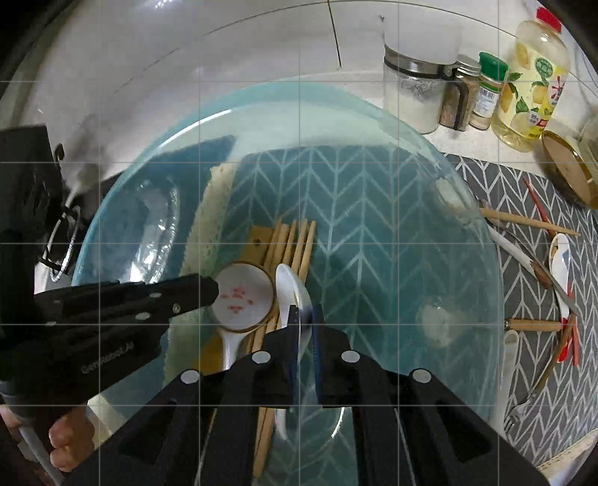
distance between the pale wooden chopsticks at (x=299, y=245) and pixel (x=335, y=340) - 4.3 in.
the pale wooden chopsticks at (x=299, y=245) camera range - 7.5 in.
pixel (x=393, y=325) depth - 6.3 in.
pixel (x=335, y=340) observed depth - 3.7 in.
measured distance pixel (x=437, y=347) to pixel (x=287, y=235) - 6.1 in.
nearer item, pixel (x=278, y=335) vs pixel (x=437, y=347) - Pixel (x=278, y=335).
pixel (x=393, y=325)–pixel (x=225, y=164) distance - 9.4 in.
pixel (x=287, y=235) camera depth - 7.7 in.
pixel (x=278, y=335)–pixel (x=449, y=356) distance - 5.5 in.
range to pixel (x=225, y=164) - 9.5 in.
